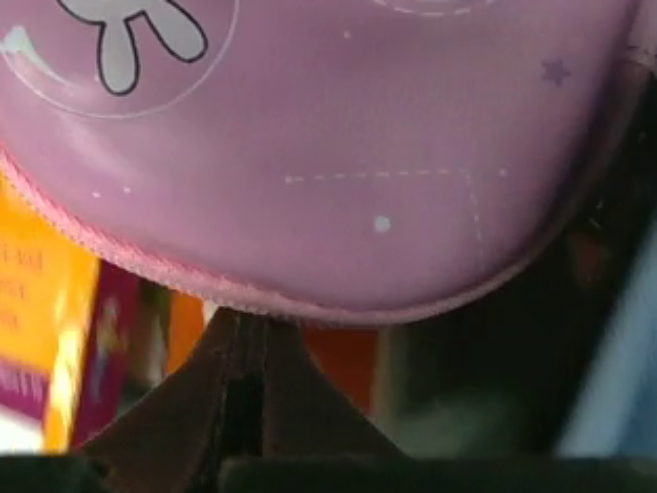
the pink pencil case at <326, 19> camera distance	4 inches
range to the spot at pixel <338, 225>	4 inches
depth to the spot at pixel <259, 175>	4 inches
